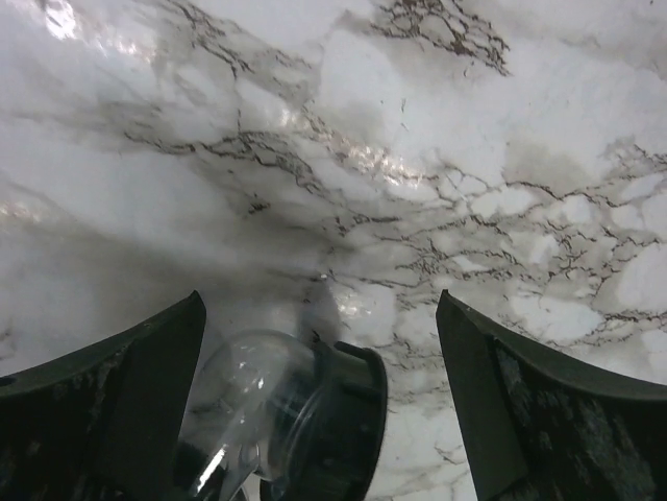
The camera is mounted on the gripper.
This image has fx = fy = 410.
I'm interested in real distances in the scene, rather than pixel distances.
how far apart pixel x=480, y=192 and pixel x=232, y=170
Use a full sentence.
The actual distance between pixel x=480, y=192 and pixel x=232, y=170 is close to 4.2 in.
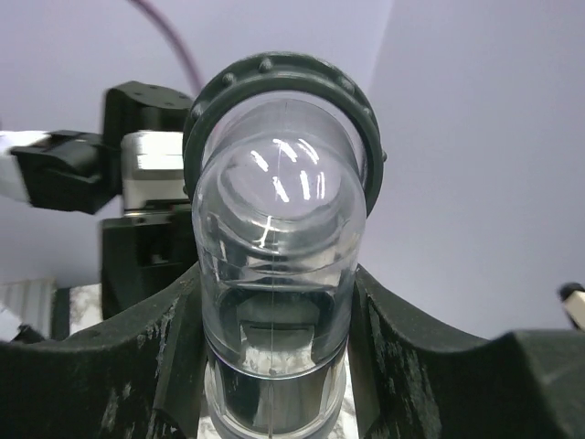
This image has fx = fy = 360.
how far apart pixel x=272, y=236 and pixel x=536, y=65
Use a full sentence.
The actual distance between pixel x=272, y=236 and pixel x=536, y=65 is close to 27.3 in.
